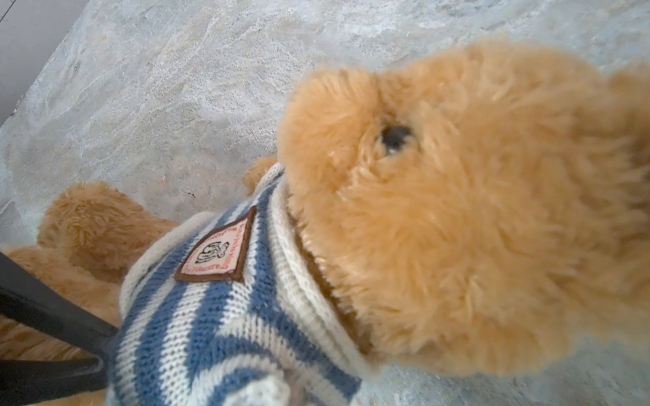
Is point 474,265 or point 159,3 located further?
point 159,3

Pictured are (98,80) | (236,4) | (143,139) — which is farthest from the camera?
(98,80)

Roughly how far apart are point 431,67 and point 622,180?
48mm

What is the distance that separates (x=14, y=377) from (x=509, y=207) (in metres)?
0.163

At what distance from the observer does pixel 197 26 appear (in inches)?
13.04

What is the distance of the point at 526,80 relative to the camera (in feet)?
0.273

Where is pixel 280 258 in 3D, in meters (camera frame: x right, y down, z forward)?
(-0.015, 0.017, 0.102)

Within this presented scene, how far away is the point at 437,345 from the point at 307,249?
0.043 m

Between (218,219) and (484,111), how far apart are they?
0.100m

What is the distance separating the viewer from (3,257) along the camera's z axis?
3.71 inches

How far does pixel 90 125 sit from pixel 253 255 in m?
0.350

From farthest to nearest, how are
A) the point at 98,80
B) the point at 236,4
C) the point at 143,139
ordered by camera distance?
the point at 98,80
the point at 236,4
the point at 143,139

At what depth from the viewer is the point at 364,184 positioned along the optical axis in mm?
93

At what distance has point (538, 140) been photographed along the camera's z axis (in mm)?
79

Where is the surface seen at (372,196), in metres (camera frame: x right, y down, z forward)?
(0.012, -0.001, 0.092)

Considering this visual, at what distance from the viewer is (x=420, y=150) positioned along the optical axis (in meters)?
0.088

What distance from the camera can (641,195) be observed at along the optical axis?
0.074 m

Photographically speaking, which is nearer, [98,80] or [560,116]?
[560,116]

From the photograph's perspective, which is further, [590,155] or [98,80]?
[98,80]

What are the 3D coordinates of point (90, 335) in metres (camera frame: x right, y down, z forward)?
(-0.081, 0.043, 0.098)

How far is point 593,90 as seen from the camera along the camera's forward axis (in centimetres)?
7.9

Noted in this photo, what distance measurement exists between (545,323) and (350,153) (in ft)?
0.198

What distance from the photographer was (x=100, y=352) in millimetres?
101
